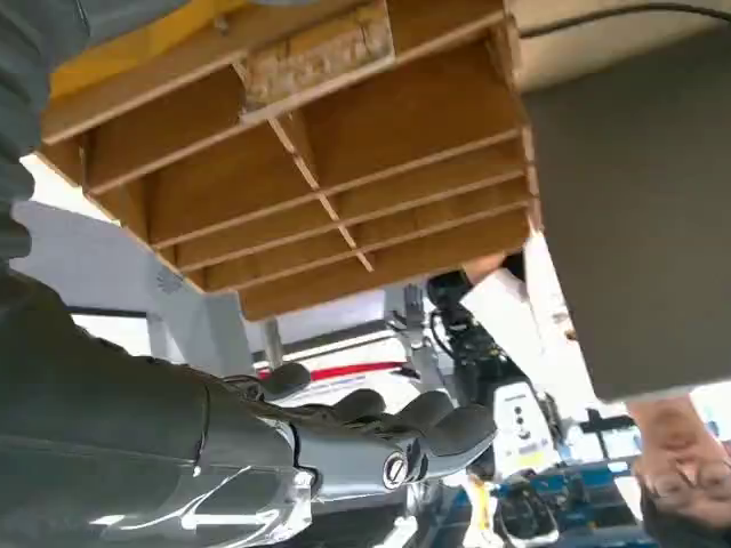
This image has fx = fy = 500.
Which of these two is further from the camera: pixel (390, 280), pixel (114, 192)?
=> pixel (390, 280)
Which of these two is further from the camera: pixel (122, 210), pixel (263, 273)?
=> pixel (263, 273)
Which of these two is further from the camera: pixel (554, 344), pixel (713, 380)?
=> pixel (554, 344)
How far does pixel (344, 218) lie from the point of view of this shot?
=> 10.2 in
